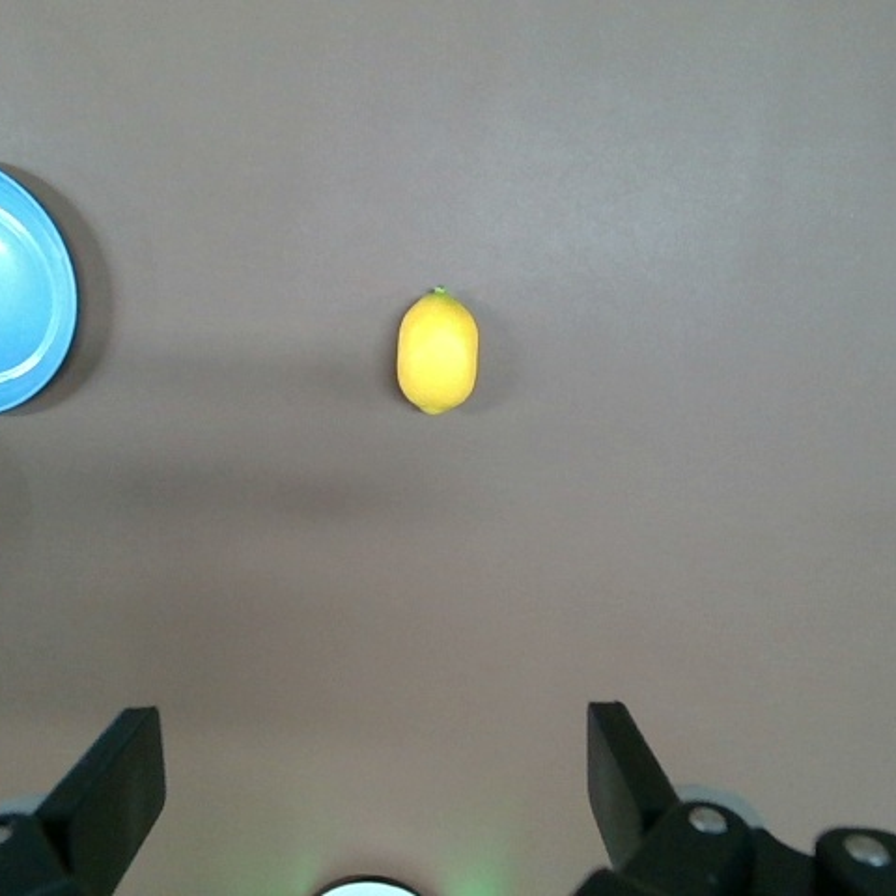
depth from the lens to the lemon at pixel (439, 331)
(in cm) 50.8
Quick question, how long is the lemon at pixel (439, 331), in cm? 9.3
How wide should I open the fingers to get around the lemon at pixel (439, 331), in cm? 5.6
